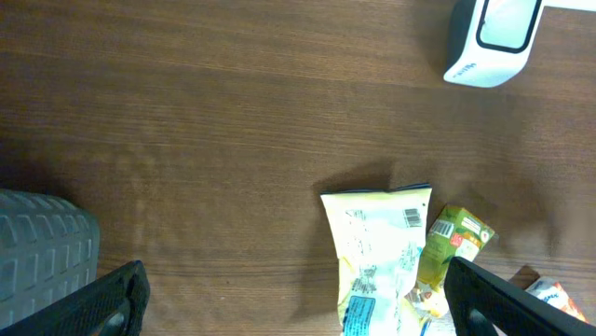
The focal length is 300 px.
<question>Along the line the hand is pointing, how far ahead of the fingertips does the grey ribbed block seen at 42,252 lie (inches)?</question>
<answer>4.9 in along the approach axis.</answer>
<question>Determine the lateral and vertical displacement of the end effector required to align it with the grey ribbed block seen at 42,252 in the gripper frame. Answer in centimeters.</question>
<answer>Shift 21.8 cm left and 10.3 cm down.</answer>
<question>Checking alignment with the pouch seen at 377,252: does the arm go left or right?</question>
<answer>Right, judging by the image.</answer>
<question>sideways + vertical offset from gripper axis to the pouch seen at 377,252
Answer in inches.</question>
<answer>It's 3.7 in right and 6.8 in down.</answer>
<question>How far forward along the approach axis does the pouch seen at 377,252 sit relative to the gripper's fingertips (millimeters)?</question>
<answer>The pouch seen at 377,252 is 207 mm ahead.</answer>
